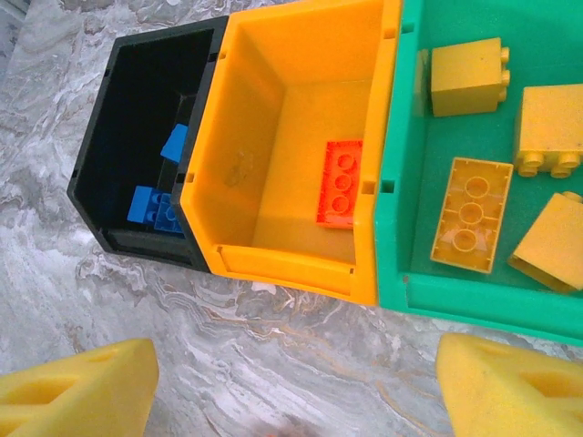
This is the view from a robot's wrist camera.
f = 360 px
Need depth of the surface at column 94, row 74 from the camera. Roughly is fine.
The surface at column 94, row 74 sits 45 cm from the camera.
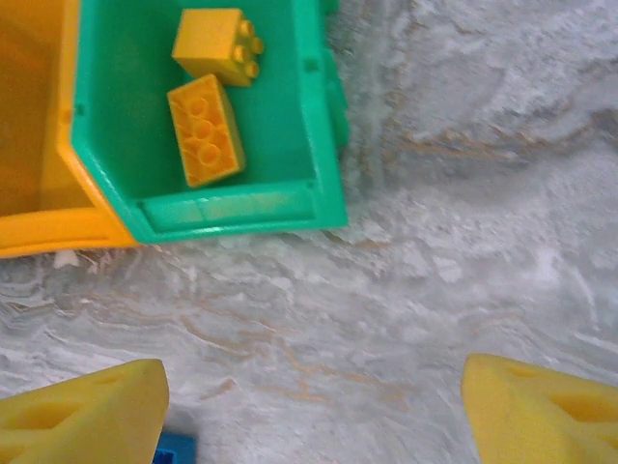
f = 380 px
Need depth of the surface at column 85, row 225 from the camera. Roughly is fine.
The surface at column 85, row 225 sits 22 cm from the camera.
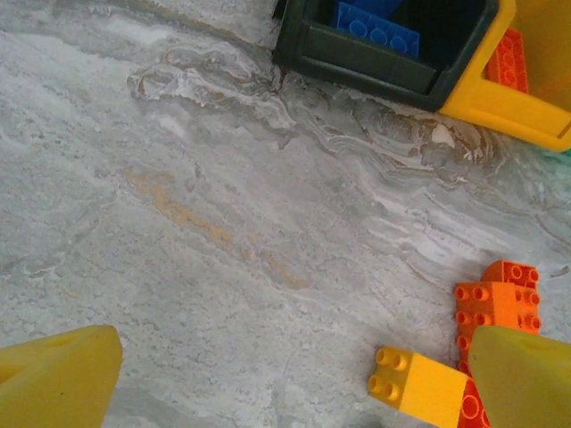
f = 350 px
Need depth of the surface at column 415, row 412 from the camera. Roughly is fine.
The surface at column 415, row 412 sits 19 cm from the camera.
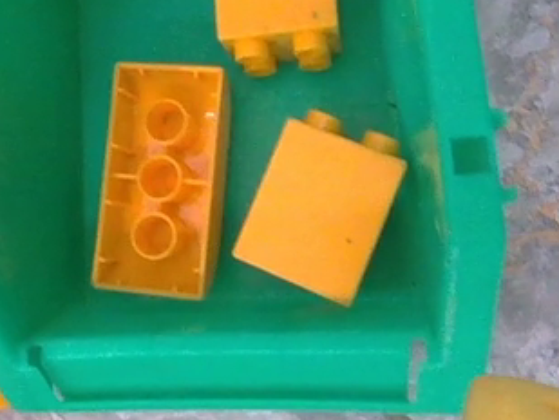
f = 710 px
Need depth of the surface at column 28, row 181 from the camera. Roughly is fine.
The surface at column 28, row 181 sits 18 cm from the camera.
